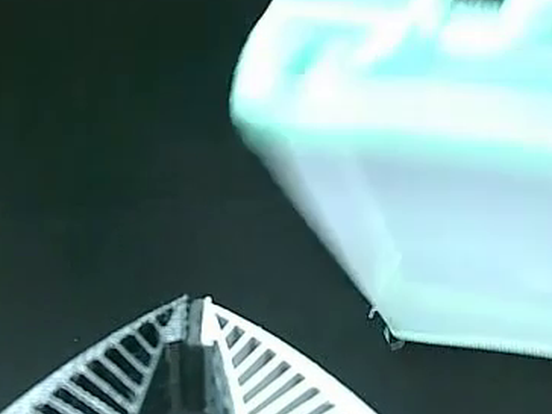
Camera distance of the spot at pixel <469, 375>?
Approximately 31.7cm.
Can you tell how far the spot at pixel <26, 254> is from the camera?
Approximately 43.5cm.
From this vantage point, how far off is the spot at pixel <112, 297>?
Approximately 40.1cm.
